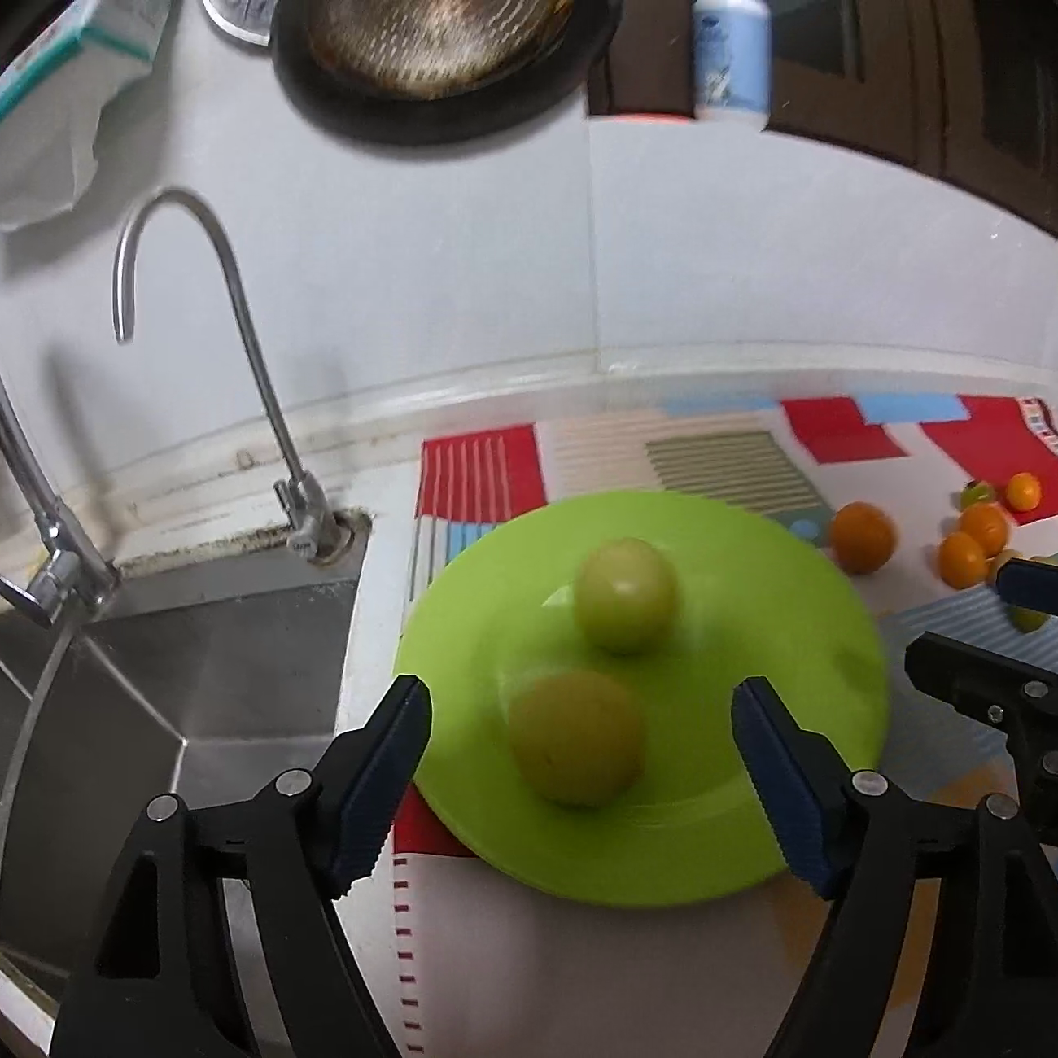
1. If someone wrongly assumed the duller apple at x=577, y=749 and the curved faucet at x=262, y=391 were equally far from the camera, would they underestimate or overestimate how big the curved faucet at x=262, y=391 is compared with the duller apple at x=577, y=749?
underestimate
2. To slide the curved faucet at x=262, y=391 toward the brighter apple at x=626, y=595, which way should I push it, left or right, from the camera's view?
right
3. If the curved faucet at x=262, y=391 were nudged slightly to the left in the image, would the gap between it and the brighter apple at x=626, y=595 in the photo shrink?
no
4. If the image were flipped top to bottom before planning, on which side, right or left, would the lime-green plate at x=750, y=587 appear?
right
